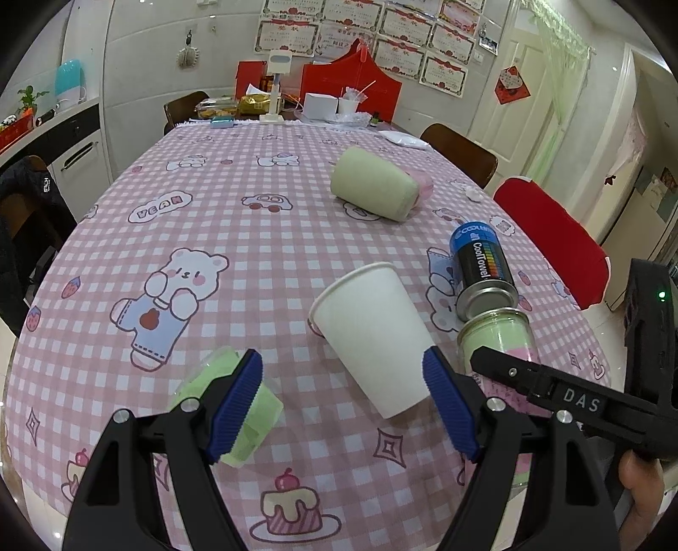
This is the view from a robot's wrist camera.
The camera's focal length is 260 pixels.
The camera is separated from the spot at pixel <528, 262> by 38.0 centimeters.
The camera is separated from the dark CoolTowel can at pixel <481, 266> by 22.2 centimeters.
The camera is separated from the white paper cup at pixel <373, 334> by 15.0 centimeters.
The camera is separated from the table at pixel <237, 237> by 26.8 centimeters.
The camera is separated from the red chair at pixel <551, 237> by 54.5 centimeters.
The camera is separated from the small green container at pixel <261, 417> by 10.8 centimeters.
